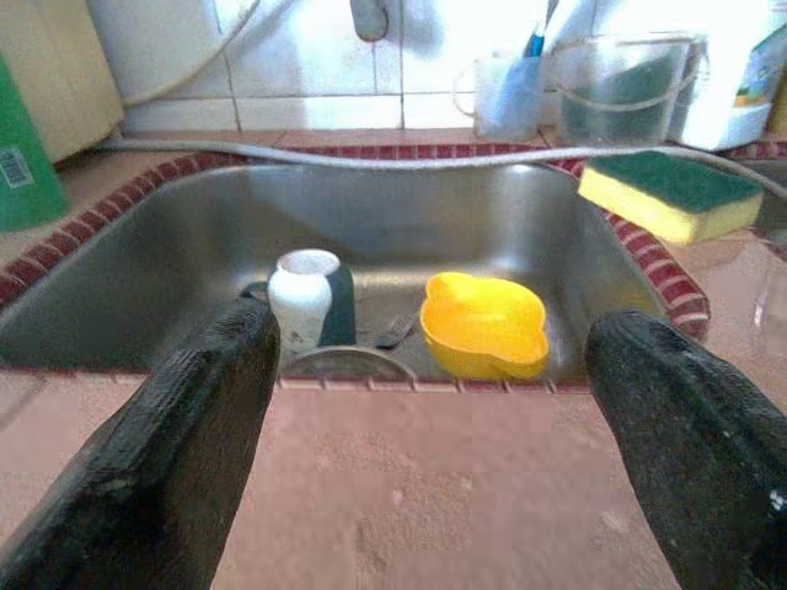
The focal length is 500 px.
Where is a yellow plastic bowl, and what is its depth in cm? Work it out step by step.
Position in the image: (482, 325)
Opposite edges: (421, 325), (544, 325)
Size in pixels = 544 - 421 = 123 px
Actual size ≈ 10.2 cm
Depth = focal length × actual size / size in pixels = 500 × 10.2 / 123 = 41.5 cm
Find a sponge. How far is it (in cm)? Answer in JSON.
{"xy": [684, 202], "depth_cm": 31.3}
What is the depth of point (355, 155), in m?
0.503
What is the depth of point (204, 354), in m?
0.076
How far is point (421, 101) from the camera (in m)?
0.543
